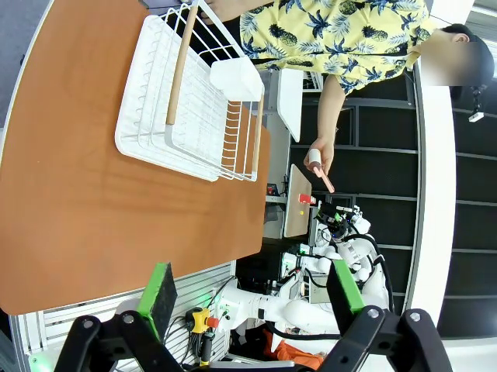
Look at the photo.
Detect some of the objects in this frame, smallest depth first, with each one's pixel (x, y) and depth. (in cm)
1. white wire dish rack: [172, 116], 42.7 cm
2. red cylindrical object: [213, 322], 88.6 cm

